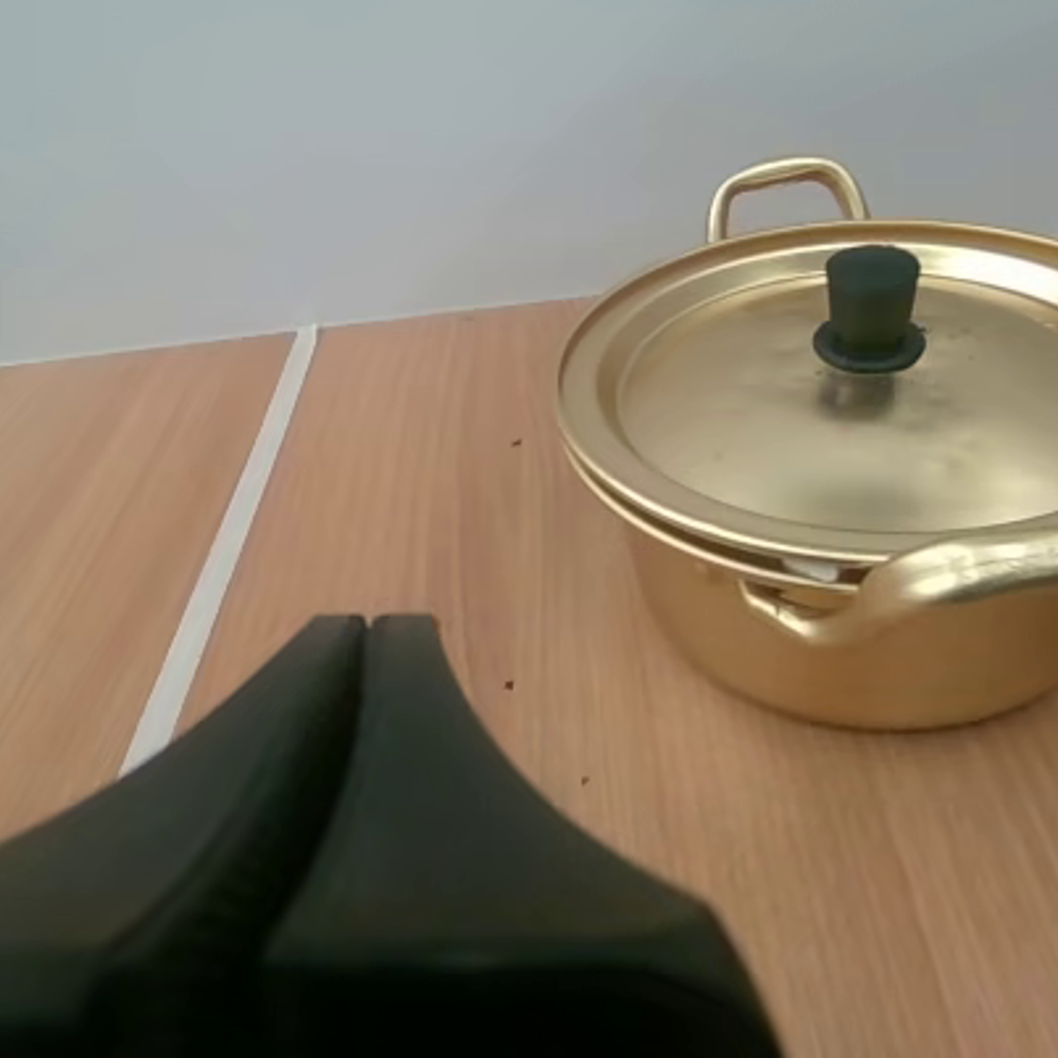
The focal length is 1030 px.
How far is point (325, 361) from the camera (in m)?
0.480
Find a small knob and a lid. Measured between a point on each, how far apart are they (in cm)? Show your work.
Small knob: at (872, 301), depth ≈ 25.5 cm
Lid: at (1014, 406), depth ≈ 24.6 cm
Offset across the image ≈ 4.1 cm
Depth offset = 25.5 − 24.6 = 0.9 cm
Straight-line distance = √(offset across the image² + depth offset²) = √(4.1² + 0.9²) = 4.2 cm
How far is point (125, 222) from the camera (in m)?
0.483
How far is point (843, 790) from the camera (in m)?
0.248
